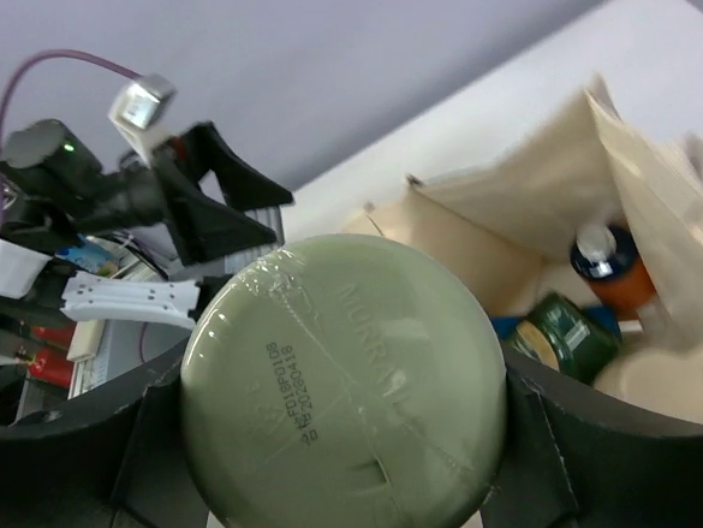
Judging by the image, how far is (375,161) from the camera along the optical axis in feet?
2.77

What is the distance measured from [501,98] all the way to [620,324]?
0.45m

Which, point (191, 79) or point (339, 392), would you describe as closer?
point (339, 392)

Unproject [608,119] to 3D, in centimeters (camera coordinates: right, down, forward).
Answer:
(16.9, -9.5, 30.7)

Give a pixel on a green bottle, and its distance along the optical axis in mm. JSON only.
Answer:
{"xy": [567, 332], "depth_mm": 431}

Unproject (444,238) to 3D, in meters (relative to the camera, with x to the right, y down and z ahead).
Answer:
(0.080, -0.022, 0.407)

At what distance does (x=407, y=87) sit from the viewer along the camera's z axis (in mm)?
804

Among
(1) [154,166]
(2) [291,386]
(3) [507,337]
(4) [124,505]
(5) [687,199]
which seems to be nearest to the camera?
(4) [124,505]

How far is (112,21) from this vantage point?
642 mm

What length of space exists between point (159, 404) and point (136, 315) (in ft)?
2.14

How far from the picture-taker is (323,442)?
0.09 metres

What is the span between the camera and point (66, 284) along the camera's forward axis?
663mm

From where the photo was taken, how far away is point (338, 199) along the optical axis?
0.85 meters

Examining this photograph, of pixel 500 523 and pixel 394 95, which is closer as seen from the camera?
pixel 500 523

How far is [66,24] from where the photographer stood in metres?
0.64

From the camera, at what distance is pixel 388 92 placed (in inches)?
31.64

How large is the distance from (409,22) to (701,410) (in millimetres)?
640

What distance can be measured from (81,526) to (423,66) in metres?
0.82
